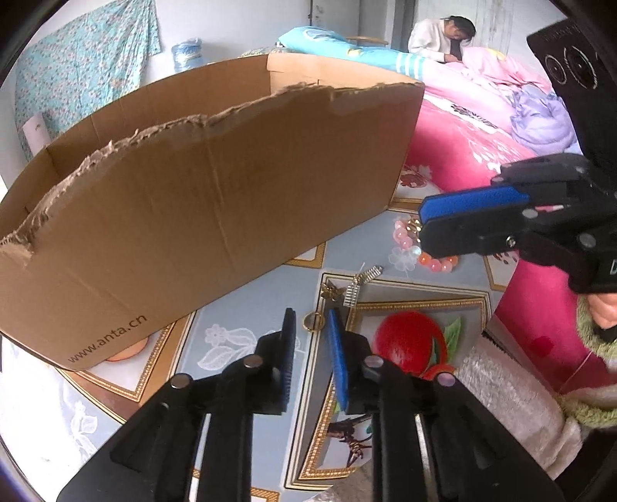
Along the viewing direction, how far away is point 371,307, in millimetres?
141 millimetres

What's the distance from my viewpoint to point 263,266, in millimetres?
146 millimetres

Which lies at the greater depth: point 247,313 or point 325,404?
point 247,313

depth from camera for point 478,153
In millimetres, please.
235 millimetres

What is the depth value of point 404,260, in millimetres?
163 millimetres

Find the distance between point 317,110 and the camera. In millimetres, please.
84 millimetres

